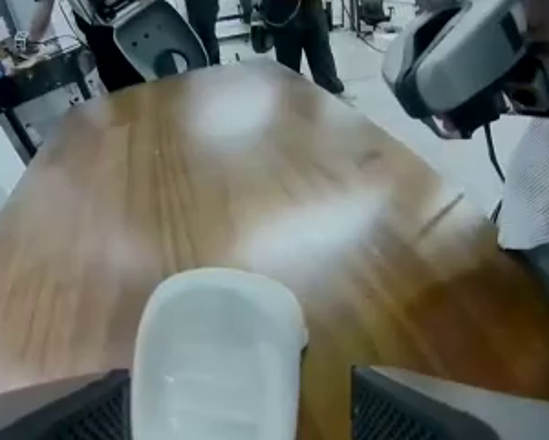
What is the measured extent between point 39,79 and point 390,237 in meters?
1.64

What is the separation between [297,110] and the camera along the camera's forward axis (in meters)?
0.46

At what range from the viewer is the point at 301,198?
29.8cm

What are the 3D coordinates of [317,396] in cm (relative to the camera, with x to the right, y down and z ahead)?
(3.1, 11.5, 16.1)

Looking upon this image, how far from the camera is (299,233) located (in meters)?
0.26

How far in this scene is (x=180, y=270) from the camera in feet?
0.77

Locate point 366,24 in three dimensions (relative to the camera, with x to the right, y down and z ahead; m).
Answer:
(1.707, -3.490, 4.386)

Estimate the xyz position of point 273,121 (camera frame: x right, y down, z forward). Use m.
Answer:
(0.000, -0.158, 0.434)

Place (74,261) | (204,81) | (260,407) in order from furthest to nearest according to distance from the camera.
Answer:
(204,81) → (74,261) → (260,407)

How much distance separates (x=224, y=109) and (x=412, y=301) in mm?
438

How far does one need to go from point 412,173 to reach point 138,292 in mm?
330

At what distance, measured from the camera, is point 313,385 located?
166 millimetres

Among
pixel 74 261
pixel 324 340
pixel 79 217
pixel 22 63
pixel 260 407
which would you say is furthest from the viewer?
pixel 22 63

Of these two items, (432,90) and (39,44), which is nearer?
(432,90)

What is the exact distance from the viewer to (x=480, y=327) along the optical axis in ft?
0.61

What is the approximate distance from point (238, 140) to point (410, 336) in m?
0.33

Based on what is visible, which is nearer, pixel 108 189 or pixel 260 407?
pixel 260 407

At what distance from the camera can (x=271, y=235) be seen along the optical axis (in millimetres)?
261

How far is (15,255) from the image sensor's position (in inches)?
9.97

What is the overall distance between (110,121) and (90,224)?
1.114 feet

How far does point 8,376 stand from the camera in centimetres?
15.2

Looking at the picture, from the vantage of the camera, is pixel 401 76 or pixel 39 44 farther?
pixel 39 44

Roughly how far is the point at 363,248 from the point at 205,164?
227mm
